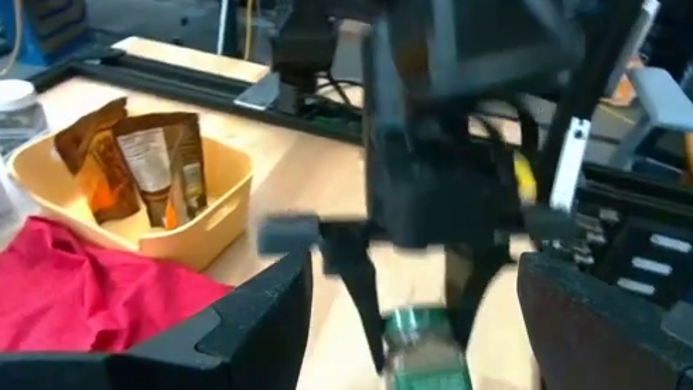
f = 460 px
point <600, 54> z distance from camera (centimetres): 46.9
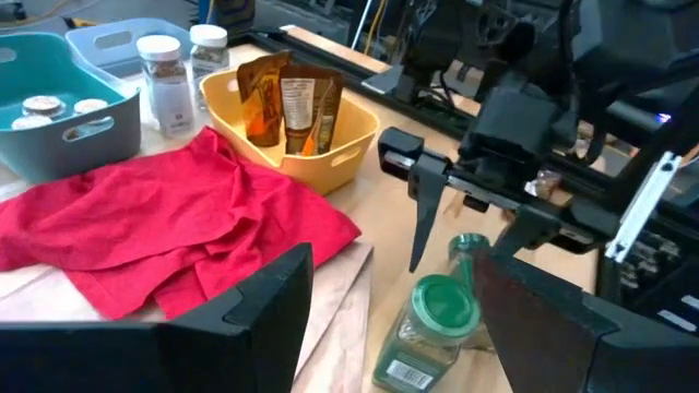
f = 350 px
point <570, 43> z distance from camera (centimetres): 22.7
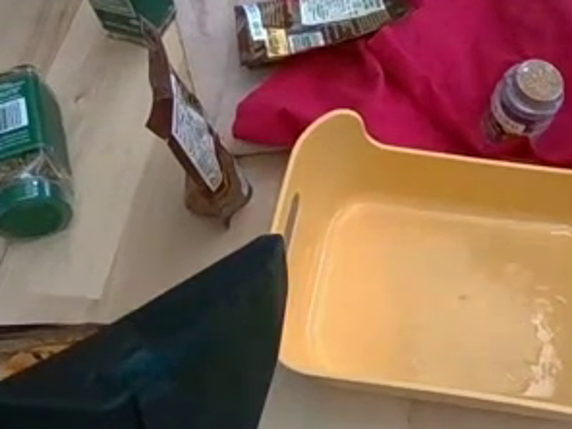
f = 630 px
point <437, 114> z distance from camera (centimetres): 40.8
